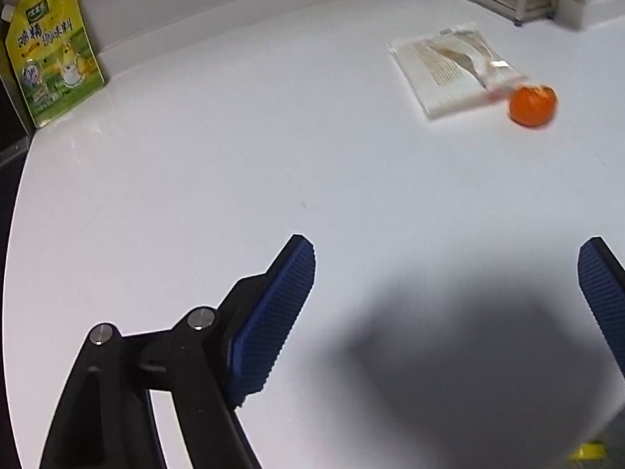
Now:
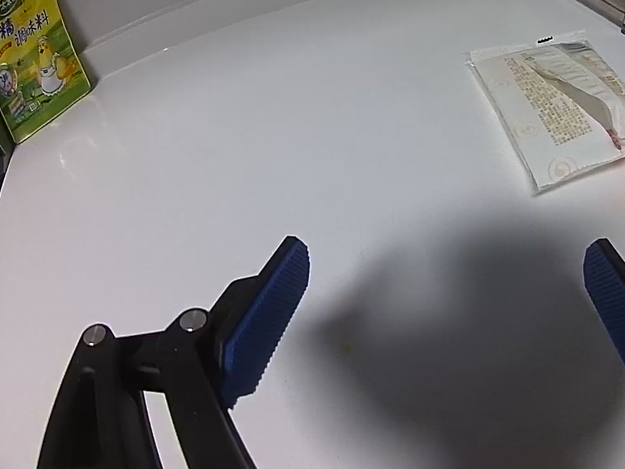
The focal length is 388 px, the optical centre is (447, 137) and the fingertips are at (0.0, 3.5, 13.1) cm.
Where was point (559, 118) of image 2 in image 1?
[442, 72]
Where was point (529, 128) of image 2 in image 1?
[423, 80]
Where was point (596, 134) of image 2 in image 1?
[466, 78]
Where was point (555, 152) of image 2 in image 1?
[438, 91]
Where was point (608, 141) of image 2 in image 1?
[475, 82]
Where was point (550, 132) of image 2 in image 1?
[436, 80]
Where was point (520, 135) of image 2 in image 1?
[418, 84]
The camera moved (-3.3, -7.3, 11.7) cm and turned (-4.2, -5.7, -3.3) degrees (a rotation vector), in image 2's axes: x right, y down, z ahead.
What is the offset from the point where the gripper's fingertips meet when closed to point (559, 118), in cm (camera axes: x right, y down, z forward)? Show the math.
Match in image 1: (442, 72)
Lens distortion: small
Corrected for the turn = (442, 72) rotated by (4.2, 5.7, 3.3) degrees = (486, 43)
Shift in y = 43 - 118 = -75 px
Pixels from centre = 43 - 137 = -94 px
Depth = (focal length * move down - pixels from centre * move ahead) / shift = (388 * (-7.3) - (-94) * 11.7) / (-75) = (-2832.4 - (-1099.8)) / (-75) = -1732.6 / (-75) = 23.1 cm
Right of the camera: about 6.9 cm
Down from the camera: about -1.2 cm
From the fingertips = (right, down, depth) - fingertips = (6.9, -1.2, 23.1) - (0.0, 3.5, 13.1) = (6.9, -4.7, 10.0) cm
Would closing now pinch that exact spot? no
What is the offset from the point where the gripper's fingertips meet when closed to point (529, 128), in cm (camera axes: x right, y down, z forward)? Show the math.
Match in image 1: (423, 80)
Lens distortion: small
Corrected for the turn = (423, 80) rotated by (4.2, 5.7, 3.3) degrees = (466, 50)
Shift in y = 50 - 128 = -78 px
Pixels from centre = 50 - 137 = -87 px
Depth = (focal length * move down - pixels from centre * move ahead) / shift = (388 * (-7.3) - (-87) * 11.7) / (-78) = (-2832.4 - (-1017.9)) / (-78) = -1814.5 / (-78) = 23.3 cm
Right of the camera = (x - centre x) * depth / focal length = (529 - 447) * 23.3 / 388 = 4.9 cm
Down from the camera = (y - centre y) * depth / focal length = (128 - 137) * 23.3 / 388 = -0.5 cm
From the fingertips = (right, down, depth) - fingertips = (4.9, -0.5, 23.3) - (0.0, 3.5, 13.1) = (4.9, -4.0, 10.2) cm
Would closing now pinch that exact spot? no
